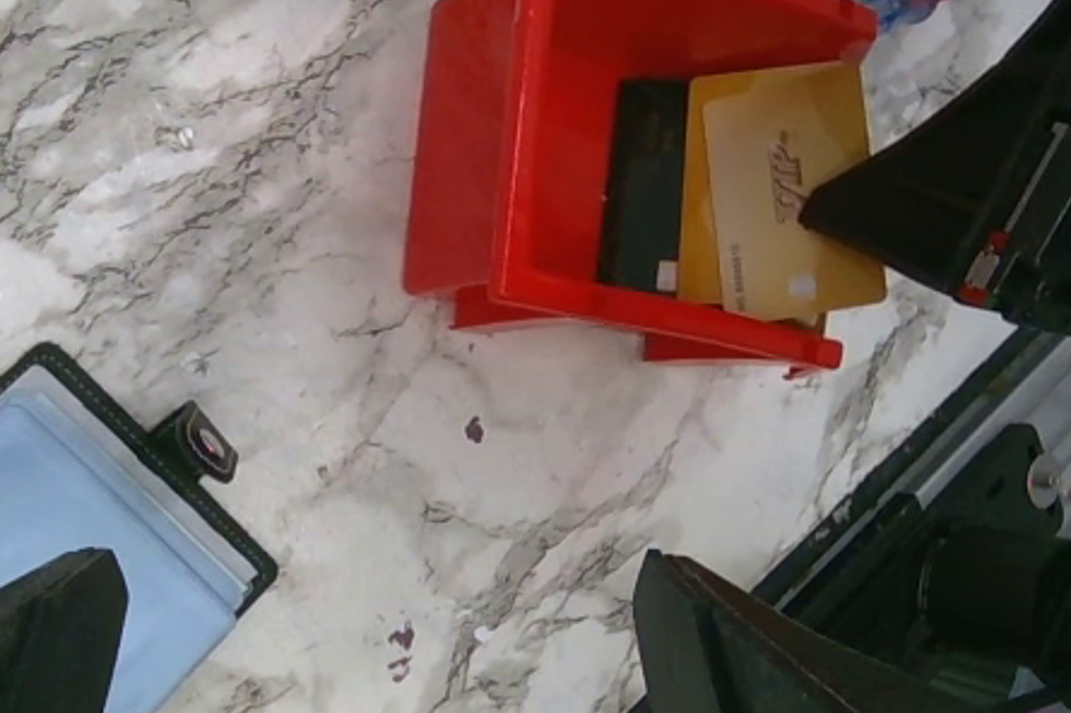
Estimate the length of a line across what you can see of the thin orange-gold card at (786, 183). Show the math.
Real size ≈ 9.0 cm
Opposite edges: (772, 71), (803, 320)
Apparent size = √((803 − 772)² + (320 − 71)²) = 251 px
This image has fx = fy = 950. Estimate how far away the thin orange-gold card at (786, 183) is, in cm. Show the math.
Distance from the camera = focal length × real size / apparent size = 950 × 9.0 / 251 = 34.1 cm
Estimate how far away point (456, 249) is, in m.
0.29
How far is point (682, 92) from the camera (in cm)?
34.8
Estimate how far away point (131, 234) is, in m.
0.29
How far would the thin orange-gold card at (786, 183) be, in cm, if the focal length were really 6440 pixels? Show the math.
Distance from the camera = focal length × real size / apparent size = 6440 × 9.0 / 251 = 230.9 cm
